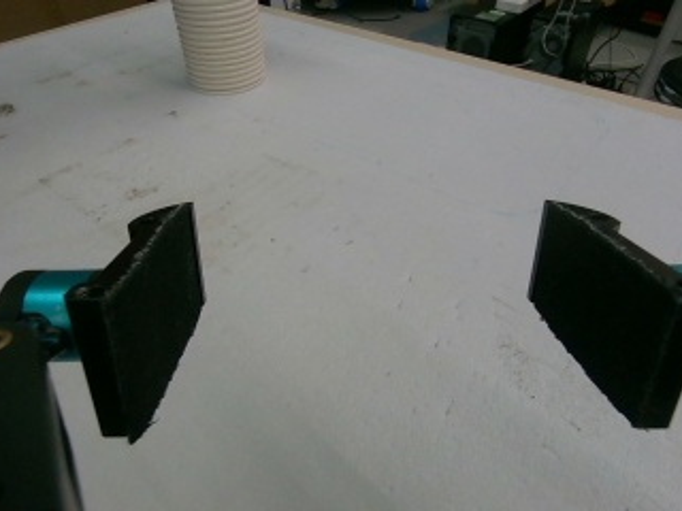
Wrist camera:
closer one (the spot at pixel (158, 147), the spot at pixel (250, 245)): spot at pixel (250, 245)
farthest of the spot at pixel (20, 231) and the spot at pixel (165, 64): spot at pixel (165, 64)
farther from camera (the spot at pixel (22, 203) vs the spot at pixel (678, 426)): spot at pixel (22, 203)
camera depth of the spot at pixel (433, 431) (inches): 7.3
